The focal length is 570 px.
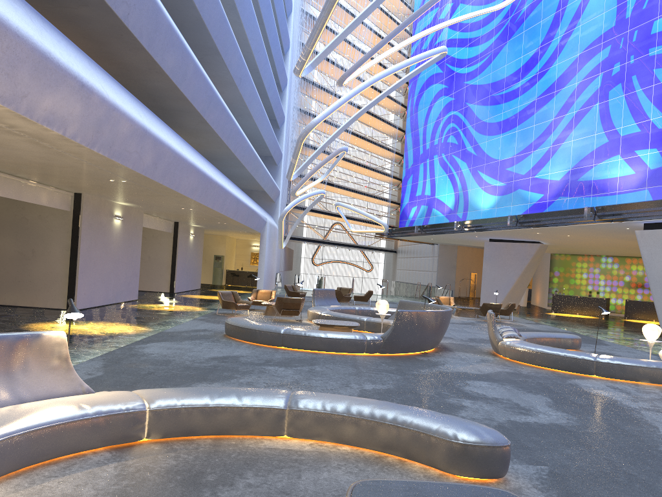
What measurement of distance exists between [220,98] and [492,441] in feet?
50.1

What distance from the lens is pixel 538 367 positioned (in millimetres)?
11818

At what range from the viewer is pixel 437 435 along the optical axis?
16.8 feet

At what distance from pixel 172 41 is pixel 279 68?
961 inches

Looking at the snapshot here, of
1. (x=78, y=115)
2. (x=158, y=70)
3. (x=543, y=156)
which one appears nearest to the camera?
(x=78, y=115)

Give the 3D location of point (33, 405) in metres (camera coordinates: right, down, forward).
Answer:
(-2.55, 1.18, 4.92)

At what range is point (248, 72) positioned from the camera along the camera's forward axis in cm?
2286

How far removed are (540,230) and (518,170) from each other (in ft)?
11.3

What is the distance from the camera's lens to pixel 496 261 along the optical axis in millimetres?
34109

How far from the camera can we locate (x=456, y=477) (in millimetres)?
5087

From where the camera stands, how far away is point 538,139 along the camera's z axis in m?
27.6

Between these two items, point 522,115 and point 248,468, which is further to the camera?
point 522,115

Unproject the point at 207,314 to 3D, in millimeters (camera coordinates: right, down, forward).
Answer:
(-3915, 1476, 18117)

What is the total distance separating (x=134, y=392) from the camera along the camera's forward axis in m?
5.74

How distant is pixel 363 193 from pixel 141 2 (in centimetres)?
4495

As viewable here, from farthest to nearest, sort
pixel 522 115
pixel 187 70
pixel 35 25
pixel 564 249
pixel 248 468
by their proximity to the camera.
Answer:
pixel 564 249 → pixel 522 115 → pixel 187 70 → pixel 35 25 → pixel 248 468

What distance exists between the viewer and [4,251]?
16.8 m

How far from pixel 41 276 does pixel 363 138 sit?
41.5m

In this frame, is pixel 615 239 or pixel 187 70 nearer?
pixel 187 70

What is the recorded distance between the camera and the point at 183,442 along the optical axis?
18.1ft

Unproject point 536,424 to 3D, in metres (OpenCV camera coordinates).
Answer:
(2.56, 1.95, 7.13)

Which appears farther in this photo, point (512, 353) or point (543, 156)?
point (543, 156)

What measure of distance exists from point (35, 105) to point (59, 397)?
418 centimetres
